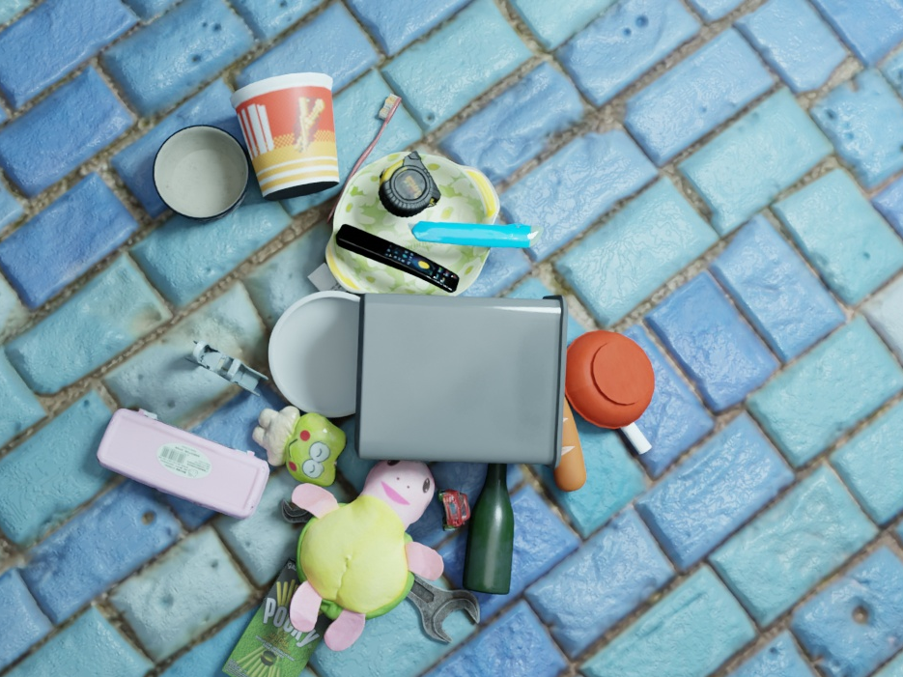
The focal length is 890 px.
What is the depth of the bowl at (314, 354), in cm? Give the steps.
Opposite edges: (328, 290), (328, 417)
Physical span ≈ 15.3 cm
Span in pixels = 417 − 290 = 127 px
Distance = focal length × physical span / span in pixels = 890 × 15.3 / 127 = 107.2 cm
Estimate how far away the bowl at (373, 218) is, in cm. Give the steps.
Opposite edges: (331, 218), (496, 218)
Physical span ≈ 20.0 cm
Span in pixels = 496 − 331 = 165 px
Distance = focal length × physical span / span in pixels = 890 × 20.0 / 165 = 107.9 cm
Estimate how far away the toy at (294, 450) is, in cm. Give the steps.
Opposite edges: (253, 430), (338, 457)
Physical span ≈ 10.6 cm
Span in pixels = √((338 − 253)² + (457 − 430)²) = 89 px
Distance = focal length × physical span / span in pixels = 890 × 10.6 / 89 = 106.0 cm
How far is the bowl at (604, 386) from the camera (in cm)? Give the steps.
Opposite edges: (609, 331), (610, 429)
Physical span ≈ 11.6 cm
Span in pixels = √((610 − 609)² + (429 − 331)²) = 98 px
Distance = focal length × physical span / span in pixels = 890 × 11.6 / 98 = 105.3 cm
